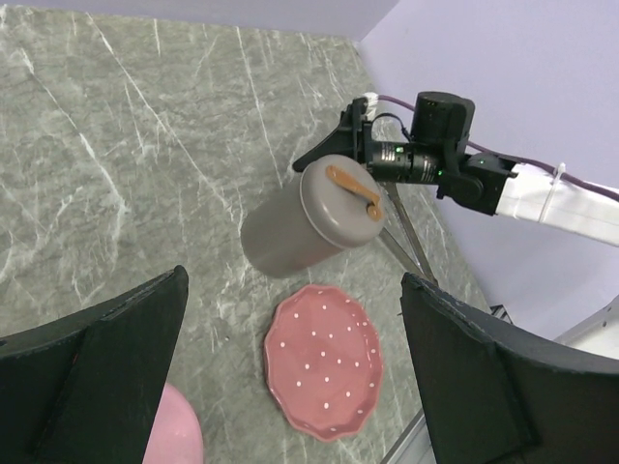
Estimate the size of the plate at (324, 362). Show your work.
Actual size ≈ 19.4 cm
Opposite edges: (316, 285), (330, 441)
Apparent size = √((330 − 316)² + (441 − 285)²) = 157 px
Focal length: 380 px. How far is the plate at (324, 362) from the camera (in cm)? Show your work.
Distance from the camera = focal length × actual size / apparent size = 380 × 19.4 / 157 = 47.0 cm
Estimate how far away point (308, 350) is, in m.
0.49
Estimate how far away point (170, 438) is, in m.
0.23
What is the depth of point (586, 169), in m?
0.69
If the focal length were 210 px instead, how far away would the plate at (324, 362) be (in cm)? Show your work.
Distance from the camera = focal length × actual size / apparent size = 210 × 19.4 / 157 = 25.9 cm
